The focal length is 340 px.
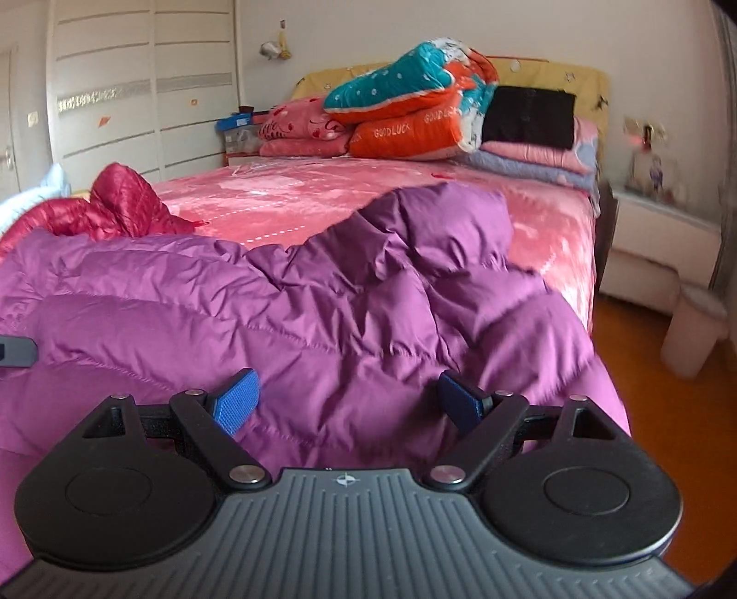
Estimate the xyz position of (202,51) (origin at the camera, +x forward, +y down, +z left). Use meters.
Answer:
(1.880, -1.863, 1.181)

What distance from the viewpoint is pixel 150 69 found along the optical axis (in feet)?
5.34

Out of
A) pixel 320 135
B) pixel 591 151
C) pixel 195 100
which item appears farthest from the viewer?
pixel 195 100

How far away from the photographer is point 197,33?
1.77 m

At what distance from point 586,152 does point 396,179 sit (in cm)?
66.2

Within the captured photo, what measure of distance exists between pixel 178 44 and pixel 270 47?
737mm

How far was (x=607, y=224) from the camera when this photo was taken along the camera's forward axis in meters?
1.14

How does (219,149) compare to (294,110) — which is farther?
(219,149)

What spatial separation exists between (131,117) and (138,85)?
0.23 meters

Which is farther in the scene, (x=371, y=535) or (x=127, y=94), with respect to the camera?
(x=127, y=94)

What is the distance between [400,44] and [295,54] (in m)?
0.79

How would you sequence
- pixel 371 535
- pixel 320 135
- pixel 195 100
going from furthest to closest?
pixel 195 100 > pixel 320 135 > pixel 371 535

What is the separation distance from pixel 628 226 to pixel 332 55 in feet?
5.97

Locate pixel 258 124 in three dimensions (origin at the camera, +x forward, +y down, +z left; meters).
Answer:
(2.102, -1.225, 0.711)

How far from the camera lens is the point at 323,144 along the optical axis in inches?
54.70

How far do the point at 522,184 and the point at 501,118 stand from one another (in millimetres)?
288

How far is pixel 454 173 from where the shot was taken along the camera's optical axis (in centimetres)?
107.5

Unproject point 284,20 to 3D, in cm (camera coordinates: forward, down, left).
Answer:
(171.7, -188.8, 51.3)

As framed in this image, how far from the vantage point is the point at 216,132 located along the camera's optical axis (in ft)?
7.46

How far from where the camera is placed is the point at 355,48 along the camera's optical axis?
1.59 metres

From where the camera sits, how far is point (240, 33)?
1944 millimetres

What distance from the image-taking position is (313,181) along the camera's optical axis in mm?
977

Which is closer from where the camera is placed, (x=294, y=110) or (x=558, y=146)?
(x=558, y=146)
